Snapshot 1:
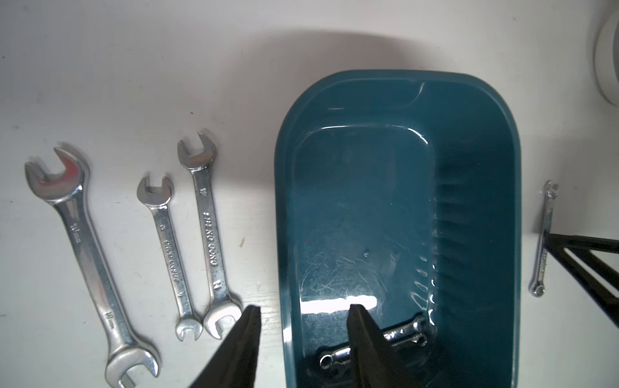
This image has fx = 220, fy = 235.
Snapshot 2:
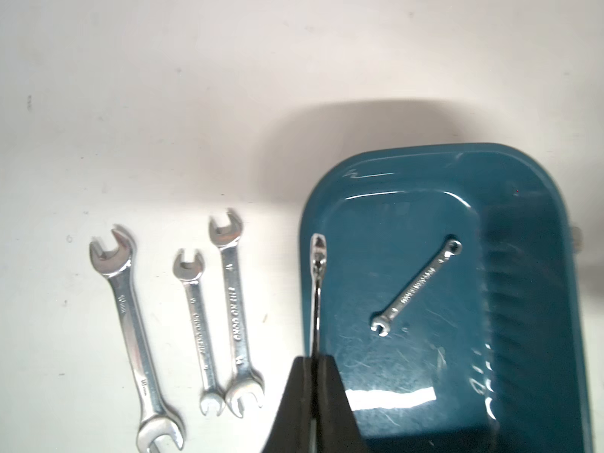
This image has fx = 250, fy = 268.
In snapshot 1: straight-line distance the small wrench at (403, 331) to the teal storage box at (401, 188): 127 millimetres
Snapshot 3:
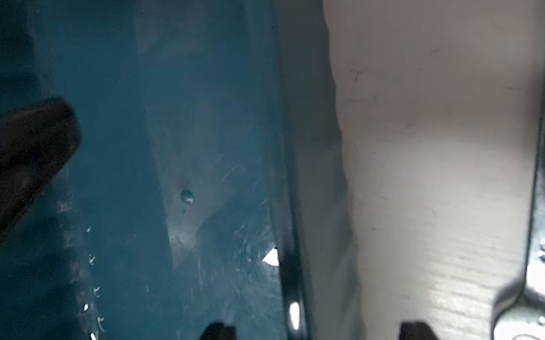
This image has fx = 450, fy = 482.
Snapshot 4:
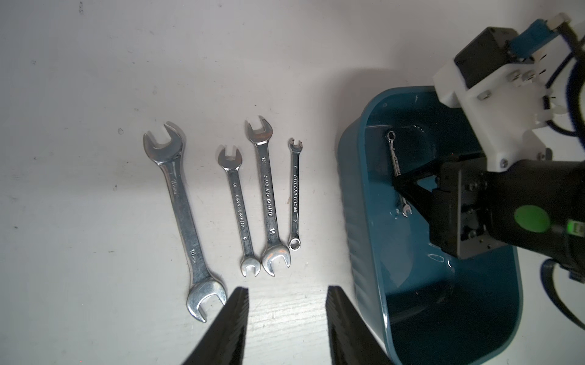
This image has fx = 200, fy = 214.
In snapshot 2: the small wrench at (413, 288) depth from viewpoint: 204 millimetres
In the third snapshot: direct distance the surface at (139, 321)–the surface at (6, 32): 126 millimetres
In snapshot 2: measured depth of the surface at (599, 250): 205 millimetres
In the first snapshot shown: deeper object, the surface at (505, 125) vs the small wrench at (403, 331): the small wrench at (403, 331)
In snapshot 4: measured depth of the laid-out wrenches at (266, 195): 214 millimetres
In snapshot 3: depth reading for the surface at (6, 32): 185 millimetres
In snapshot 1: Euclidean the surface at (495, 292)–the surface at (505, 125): 112 millimetres
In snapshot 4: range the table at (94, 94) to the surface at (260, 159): 157 millimetres
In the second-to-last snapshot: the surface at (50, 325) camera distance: 217 millimetres
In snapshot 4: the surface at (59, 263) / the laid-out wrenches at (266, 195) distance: 180 millimetres
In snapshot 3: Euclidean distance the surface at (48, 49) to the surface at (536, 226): 194 millimetres
